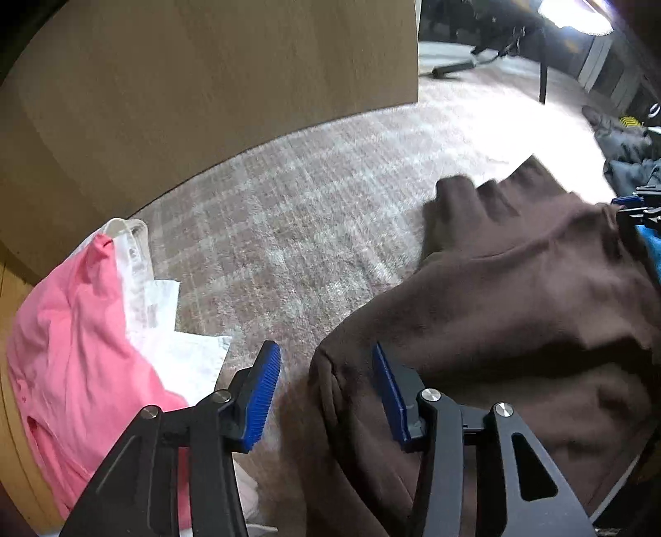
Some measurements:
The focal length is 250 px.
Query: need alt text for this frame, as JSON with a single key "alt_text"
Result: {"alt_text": "Wrist camera view of a dark brown garment on a plaid surface, with pink and white fabric to the left and black gripper fingers with blue pads in front."}
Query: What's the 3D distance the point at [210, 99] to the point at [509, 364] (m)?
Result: 0.320
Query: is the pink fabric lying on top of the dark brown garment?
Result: No, the pink fabric is off to the left, separate from the brown garment.
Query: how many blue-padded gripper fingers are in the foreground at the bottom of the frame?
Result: There are two in the foreground.
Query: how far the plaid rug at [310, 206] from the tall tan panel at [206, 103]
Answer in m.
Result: 0.140
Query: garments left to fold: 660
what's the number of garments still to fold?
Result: There are 660 garments left to fold.
